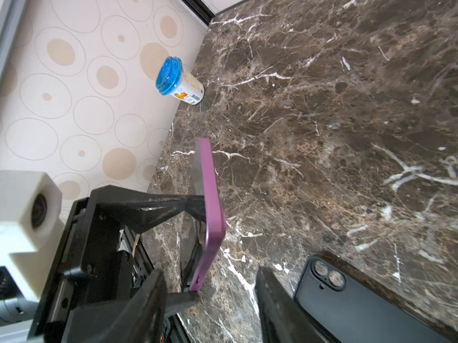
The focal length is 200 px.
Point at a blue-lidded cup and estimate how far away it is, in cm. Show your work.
Pixel: (175, 83)
Edge pixels: (159, 72), (203, 87)
Apparent size = sqrt((203 - 159)^2 + (87 - 72)^2) = 46 px
Physical size ≈ 12.1 cm
Distance = focal length * physical size / apparent size = 200 * 12.1 / 46 = 52.6 cm
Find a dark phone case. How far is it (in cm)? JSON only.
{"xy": [350, 310], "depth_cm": 21.4}
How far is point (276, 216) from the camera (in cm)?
30.4
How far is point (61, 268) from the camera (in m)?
0.142
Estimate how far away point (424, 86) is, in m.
0.217
